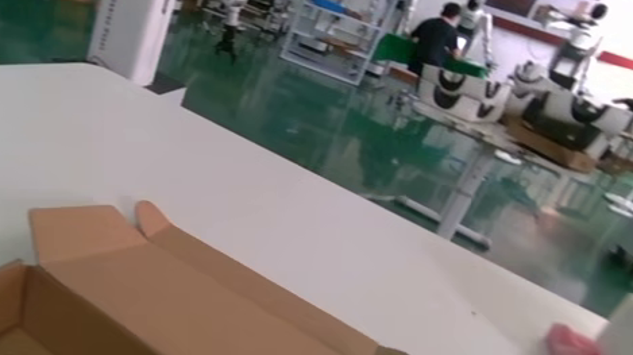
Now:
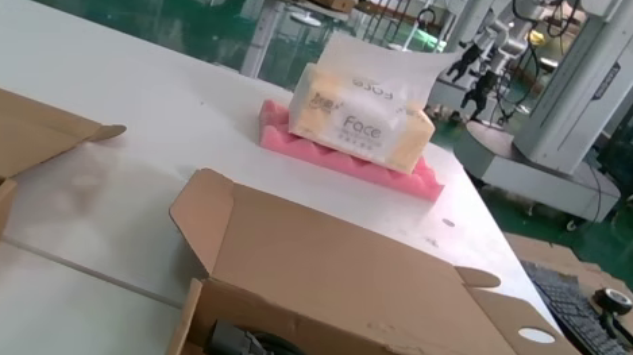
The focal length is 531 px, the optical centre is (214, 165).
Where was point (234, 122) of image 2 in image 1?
[519, 348]
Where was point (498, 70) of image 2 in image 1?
out of view
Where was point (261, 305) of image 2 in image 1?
out of view
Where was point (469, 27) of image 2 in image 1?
out of view
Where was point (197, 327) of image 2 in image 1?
out of view
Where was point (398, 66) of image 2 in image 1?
out of view
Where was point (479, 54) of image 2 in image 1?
out of view
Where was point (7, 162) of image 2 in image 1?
out of view
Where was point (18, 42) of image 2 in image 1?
[270, 209]
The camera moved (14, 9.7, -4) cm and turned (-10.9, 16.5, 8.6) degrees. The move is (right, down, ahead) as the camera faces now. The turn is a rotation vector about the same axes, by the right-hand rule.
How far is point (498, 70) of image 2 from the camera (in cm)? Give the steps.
Same point in image 1: out of view, so can't triangulate
Estimated depth ≈ 229.8 cm
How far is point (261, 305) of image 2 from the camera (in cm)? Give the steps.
Same point in image 1: out of view, so can't triangulate
Estimated depth ≈ 33.0 cm
